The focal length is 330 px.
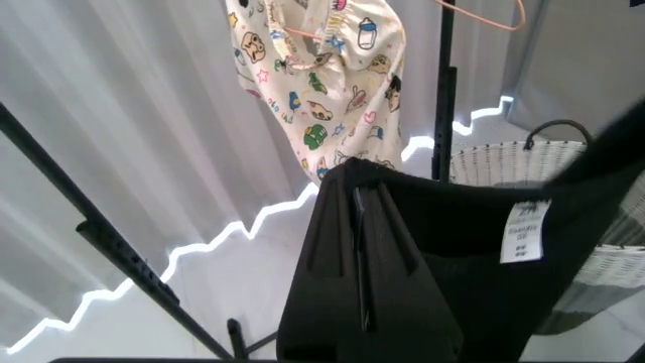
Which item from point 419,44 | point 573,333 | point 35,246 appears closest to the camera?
point 573,333

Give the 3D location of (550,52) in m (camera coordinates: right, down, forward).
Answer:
(1.029, -0.573, 1.451)

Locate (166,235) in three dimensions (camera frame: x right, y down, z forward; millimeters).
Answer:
(-622, 219, 1343)

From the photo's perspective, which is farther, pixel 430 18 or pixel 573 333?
pixel 430 18

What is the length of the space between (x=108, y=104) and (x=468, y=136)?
1550 mm

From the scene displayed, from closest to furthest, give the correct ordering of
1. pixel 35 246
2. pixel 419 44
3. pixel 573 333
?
1. pixel 573 333
2. pixel 35 246
3. pixel 419 44

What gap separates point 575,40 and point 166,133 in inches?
65.01

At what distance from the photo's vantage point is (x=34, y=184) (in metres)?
1.008

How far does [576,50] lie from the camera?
136.5 cm

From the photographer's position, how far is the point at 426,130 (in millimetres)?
1686

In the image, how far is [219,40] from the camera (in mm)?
1003

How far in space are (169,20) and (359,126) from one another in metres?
0.728

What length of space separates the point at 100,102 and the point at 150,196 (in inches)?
15.13

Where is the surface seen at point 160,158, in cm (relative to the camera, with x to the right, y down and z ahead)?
(-55.3, -8.0, 114.8)

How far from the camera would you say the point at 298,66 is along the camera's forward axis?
0.474 metres

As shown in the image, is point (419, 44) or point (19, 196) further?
point (419, 44)

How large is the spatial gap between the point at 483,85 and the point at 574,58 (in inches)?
14.76

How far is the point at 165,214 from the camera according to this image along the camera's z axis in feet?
4.227

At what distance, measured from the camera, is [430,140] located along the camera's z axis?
168.6 cm

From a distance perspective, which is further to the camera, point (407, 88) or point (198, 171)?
point (407, 88)

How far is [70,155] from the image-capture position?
39.16 inches

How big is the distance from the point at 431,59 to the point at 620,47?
2.238ft

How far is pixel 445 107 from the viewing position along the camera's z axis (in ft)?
2.359
